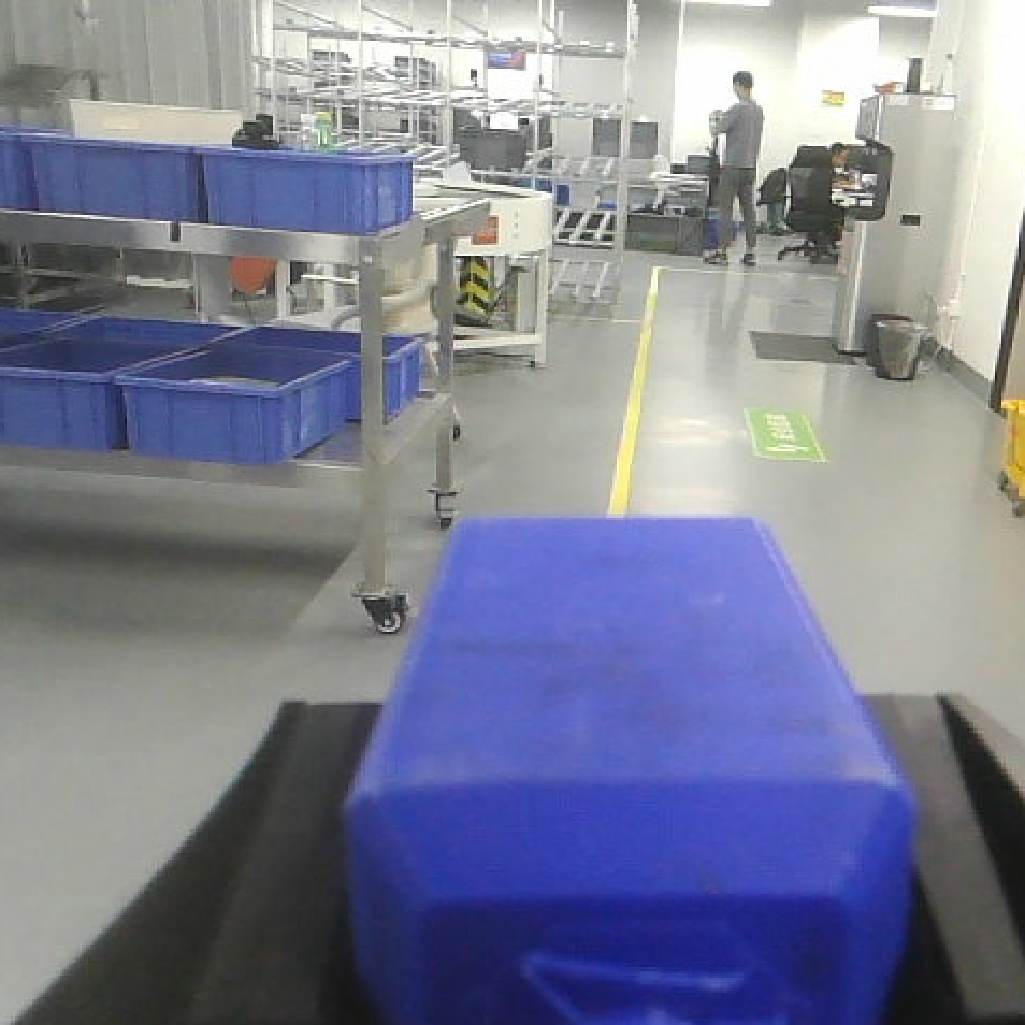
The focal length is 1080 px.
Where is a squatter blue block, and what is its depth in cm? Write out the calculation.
Location: (634, 776)
Opposite edges: (357, 773), (901, 773)
Apparent span = 901 - 357 = 544 px
Real span ≈ 3.8 cm
Distance = focal length * real span / apparent span = 1080 * 3.8 / 544 = 7.5 cm
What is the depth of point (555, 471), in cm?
336.7
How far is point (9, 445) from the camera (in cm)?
217.9
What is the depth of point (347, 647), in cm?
221.8
